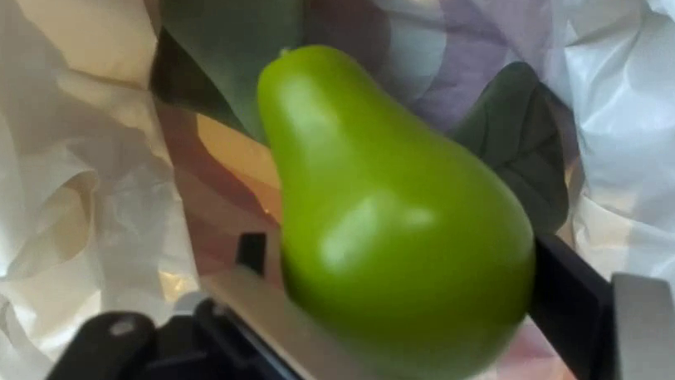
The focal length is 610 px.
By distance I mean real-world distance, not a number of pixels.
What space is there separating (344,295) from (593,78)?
13.7 centimetres

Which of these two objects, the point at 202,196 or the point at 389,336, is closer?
the point at 389,336

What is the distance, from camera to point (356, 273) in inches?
5.12

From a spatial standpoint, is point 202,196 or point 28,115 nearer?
point 28,115

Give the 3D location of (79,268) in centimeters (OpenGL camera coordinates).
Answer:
(-8.5, -2.6, -19.5)

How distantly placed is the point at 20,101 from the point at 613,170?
0.672 ft

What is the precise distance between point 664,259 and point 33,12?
0.23 m

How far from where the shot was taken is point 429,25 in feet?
0.78

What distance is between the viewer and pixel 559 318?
0.14 m

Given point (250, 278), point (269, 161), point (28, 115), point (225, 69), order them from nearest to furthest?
point (250, 278) → point (28, 115) → point (225, 69) → point (269, 161)

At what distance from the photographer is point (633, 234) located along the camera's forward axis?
0.22 metres

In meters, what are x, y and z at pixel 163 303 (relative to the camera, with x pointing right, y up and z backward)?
(-0.065, -0.042, -0.223)

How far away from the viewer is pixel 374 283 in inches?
5.09

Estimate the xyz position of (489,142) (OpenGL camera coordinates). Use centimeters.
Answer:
(5.5, 1.7, -22.7)

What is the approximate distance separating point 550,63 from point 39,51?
0.598 feet

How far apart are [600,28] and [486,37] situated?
41 mm

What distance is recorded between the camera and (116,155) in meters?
0.23

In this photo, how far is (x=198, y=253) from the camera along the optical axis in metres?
0.32

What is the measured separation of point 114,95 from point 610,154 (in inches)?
7.24

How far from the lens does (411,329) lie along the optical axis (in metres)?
0.13

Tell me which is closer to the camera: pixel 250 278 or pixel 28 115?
pixel 250 278

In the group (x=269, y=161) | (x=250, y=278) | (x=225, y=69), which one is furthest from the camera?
(x=269, y=161)

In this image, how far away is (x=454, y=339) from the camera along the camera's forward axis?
0.438ft
